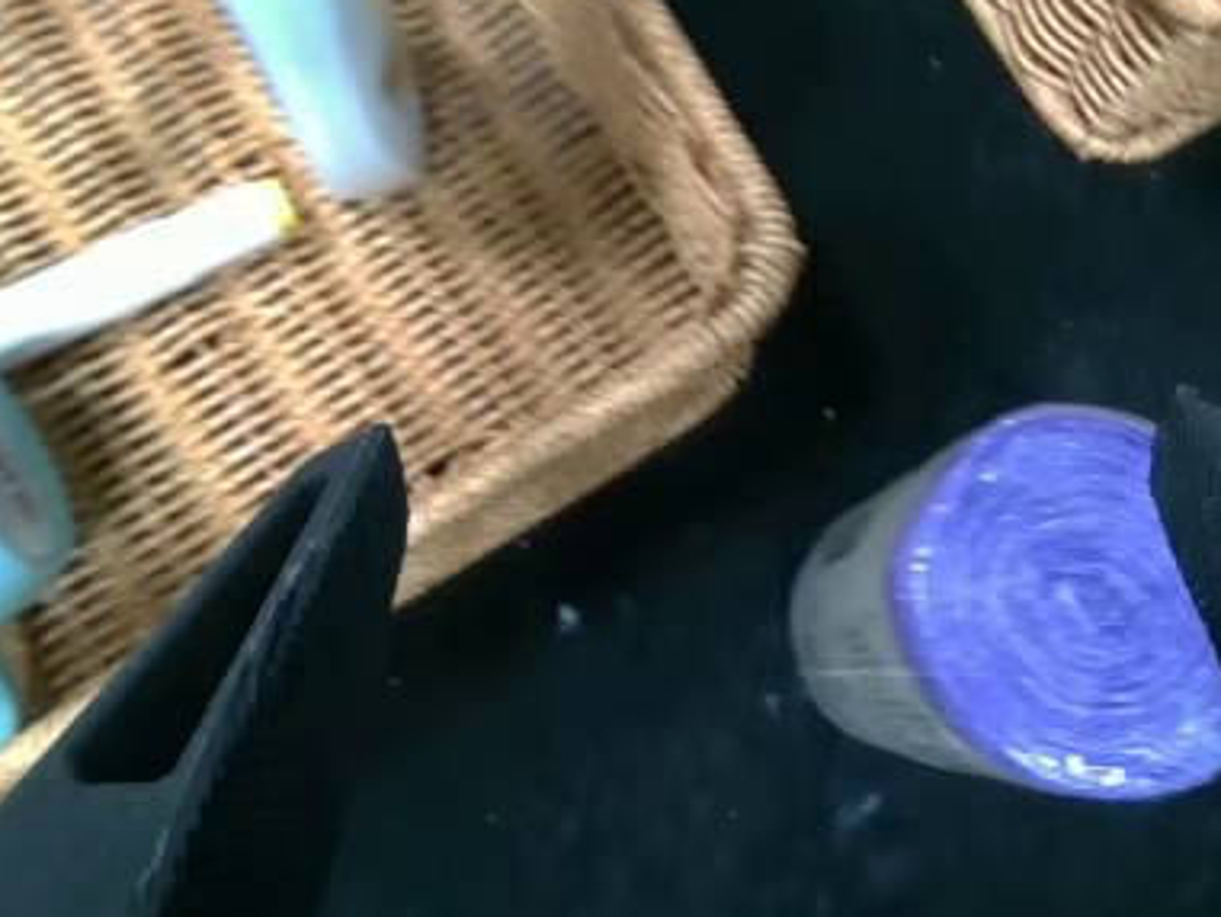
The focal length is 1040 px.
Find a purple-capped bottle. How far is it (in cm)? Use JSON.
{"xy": [1004, 646], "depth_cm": 16.0}
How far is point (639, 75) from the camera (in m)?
0.234
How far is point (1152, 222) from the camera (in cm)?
29.8
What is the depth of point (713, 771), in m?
0.263
